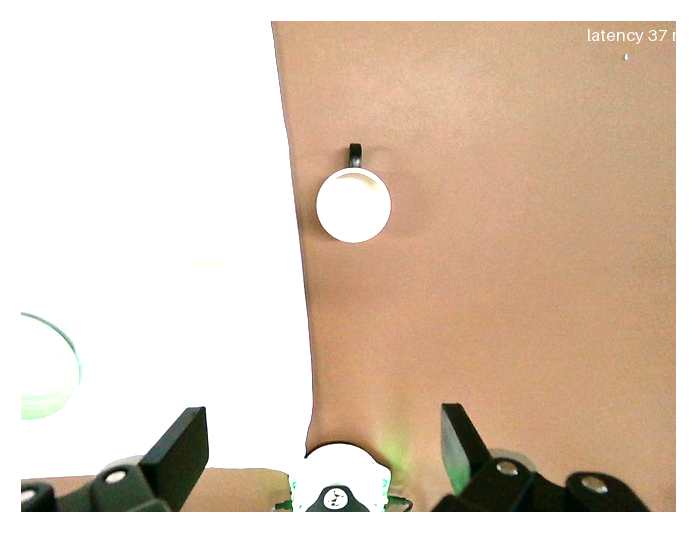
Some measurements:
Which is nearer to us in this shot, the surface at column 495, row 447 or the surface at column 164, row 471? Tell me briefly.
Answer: Closer: the surface at column 164, row 471
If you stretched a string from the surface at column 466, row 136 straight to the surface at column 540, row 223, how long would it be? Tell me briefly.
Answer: Somewhere around 6.9 in.
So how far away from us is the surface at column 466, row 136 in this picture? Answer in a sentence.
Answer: I'd say 22.3 in.
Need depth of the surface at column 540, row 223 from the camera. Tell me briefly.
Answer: Depth: 23.6 in.
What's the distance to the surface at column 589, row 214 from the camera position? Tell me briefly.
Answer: 23.5 in.
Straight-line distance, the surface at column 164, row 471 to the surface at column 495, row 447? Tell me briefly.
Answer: Around 28.7 in, point to point.
